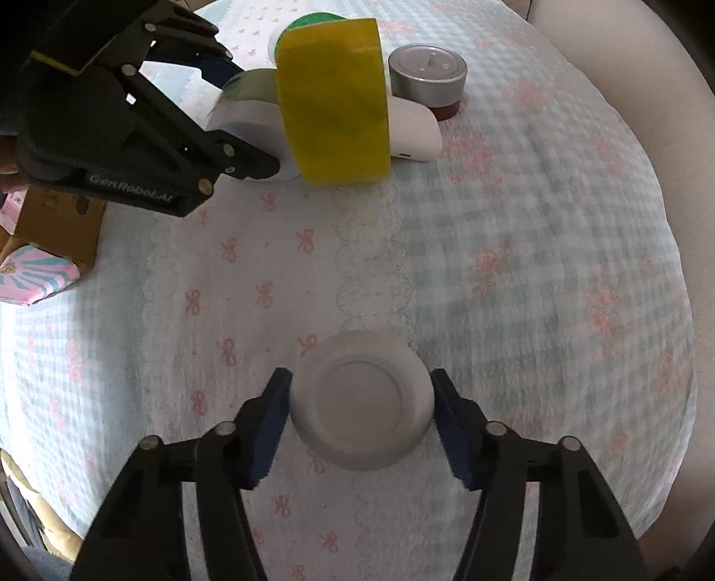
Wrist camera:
Range to the surface at x=126, y=246, in meters? Digits only. -> 0.148
Range to the round table at x=536, y=267, in meters? Digits only. -> 0.118
Range to the small white jar at x=362, y=404, in meters? Digits only. -> 0.093
Range to the surface at x=260, y=315, in meters? Digits only. -> 0.129
Range to the surface at x=375, y=193, in meters? Digits only. -> 0.135
